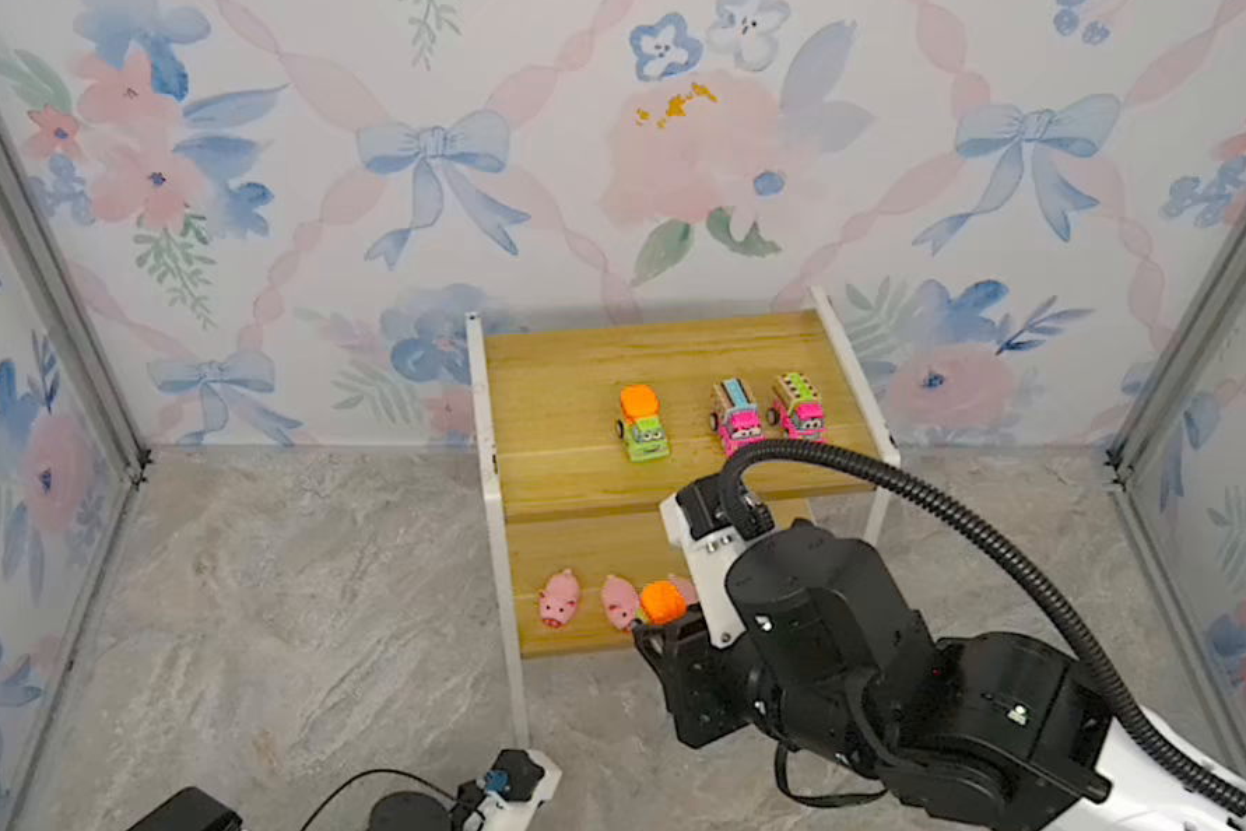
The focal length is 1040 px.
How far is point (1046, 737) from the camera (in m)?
0.444
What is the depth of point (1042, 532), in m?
1.154
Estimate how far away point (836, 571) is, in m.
0.462
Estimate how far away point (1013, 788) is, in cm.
44.4
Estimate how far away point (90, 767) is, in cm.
98.0
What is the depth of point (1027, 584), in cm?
41.9
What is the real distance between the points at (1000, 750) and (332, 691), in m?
0.721
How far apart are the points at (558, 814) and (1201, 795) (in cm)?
59.8
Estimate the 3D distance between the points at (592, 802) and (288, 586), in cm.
40.4
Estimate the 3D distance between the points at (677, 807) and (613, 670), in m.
0.156
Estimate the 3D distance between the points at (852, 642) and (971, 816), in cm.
9.0
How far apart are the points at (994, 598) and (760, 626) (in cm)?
71.7
